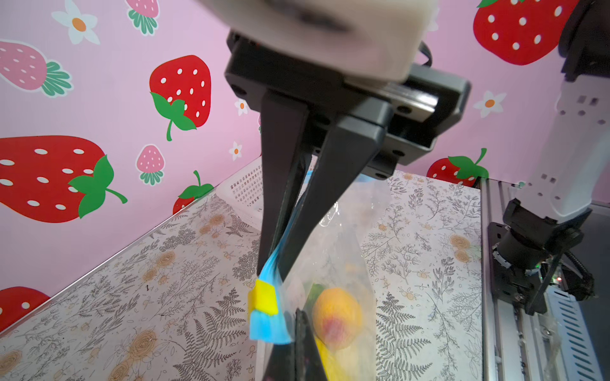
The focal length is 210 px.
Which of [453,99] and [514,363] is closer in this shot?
[453,99]

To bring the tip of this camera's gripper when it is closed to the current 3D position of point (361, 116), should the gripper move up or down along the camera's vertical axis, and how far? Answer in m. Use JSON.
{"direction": "up", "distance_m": 0.081}

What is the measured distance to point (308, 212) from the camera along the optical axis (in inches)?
3.72

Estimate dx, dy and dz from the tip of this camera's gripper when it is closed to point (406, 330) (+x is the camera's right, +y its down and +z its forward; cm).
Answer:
(18.5, 15.1, 25.9)

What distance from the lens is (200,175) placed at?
68.6 cm

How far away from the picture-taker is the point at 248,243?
51.4 cm

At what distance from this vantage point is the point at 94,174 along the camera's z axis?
18.43 inches

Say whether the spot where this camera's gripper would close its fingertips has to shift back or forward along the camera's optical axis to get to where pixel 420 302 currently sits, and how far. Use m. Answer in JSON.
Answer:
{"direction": "forward", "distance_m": 0.292}

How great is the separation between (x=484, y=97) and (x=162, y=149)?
858mm

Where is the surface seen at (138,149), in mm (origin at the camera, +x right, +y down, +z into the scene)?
(-389, -118, 526)

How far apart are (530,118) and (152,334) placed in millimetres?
944

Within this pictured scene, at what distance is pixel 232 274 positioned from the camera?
454 millimetres

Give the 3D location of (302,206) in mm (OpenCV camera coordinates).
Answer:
(3, 3, 95)

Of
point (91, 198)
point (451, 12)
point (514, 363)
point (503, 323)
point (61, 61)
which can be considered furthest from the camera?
point (451, 12)

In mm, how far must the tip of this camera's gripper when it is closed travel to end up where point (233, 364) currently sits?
320

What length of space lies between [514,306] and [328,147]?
0.503m

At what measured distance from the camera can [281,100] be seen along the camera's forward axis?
3.37 inches

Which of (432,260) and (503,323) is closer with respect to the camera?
(503,323)

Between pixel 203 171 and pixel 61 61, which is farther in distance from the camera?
pixel 203 171

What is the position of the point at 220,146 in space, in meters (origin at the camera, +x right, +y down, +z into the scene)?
(-0.254, -0.169, 0.724)

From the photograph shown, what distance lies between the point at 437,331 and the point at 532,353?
12.7 cm

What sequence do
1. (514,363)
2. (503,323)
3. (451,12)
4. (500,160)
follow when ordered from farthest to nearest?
(500,160) → (451,12) → (503,323) → (514,363)

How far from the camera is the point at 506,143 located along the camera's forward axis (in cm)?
58.0

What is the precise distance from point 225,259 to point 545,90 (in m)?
0.824

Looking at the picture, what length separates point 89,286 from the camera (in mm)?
453

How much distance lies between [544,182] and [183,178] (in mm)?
780

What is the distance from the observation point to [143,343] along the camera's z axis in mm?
364
